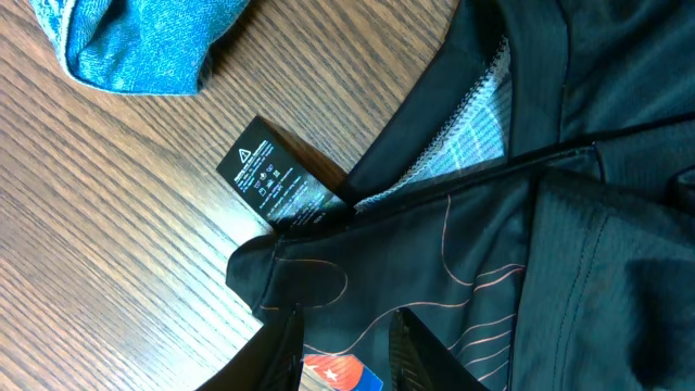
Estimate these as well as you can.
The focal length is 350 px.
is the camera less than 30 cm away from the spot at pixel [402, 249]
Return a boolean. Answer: True
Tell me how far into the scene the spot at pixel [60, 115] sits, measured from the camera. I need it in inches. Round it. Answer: About 6 in
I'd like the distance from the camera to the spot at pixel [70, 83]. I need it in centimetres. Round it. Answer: About 15 cm
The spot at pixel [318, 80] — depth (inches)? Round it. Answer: About 5 in
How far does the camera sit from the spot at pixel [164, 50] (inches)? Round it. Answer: About 4 in
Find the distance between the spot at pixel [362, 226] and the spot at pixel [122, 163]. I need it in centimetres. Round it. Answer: About 11 cm
